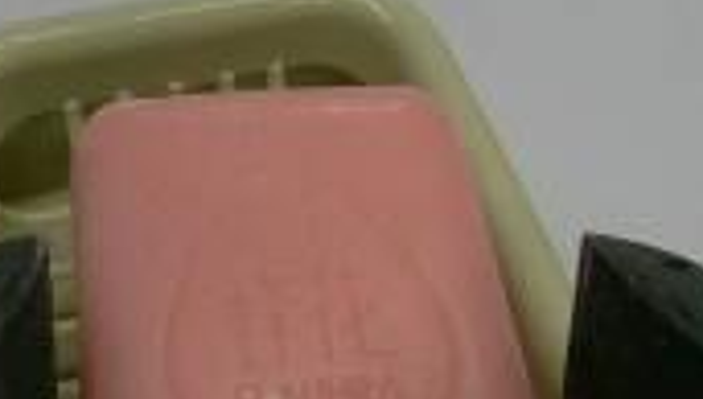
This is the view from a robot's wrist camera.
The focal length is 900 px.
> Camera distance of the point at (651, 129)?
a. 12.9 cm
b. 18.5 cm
b
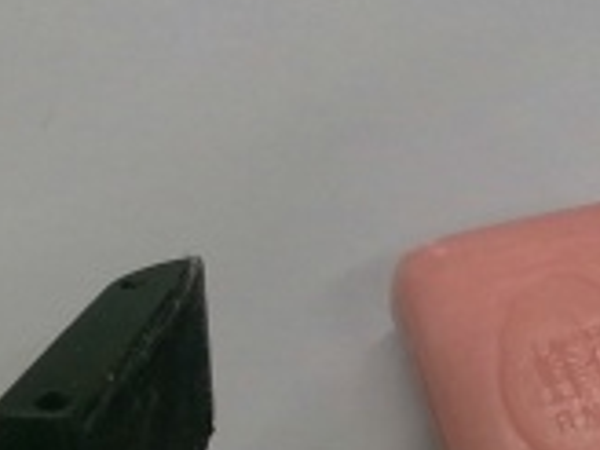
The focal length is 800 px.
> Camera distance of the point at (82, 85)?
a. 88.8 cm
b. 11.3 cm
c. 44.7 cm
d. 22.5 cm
d
